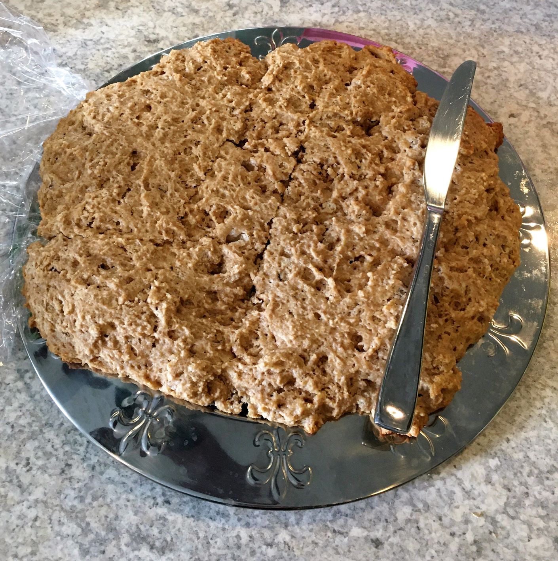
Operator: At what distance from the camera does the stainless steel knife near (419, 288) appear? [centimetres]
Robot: 45.5 centimeters
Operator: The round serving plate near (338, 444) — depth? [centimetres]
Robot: 45.4 centimeters
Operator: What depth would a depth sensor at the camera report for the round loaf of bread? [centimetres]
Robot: 48.5 centimeters
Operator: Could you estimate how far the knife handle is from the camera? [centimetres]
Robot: 44.3 centimeters
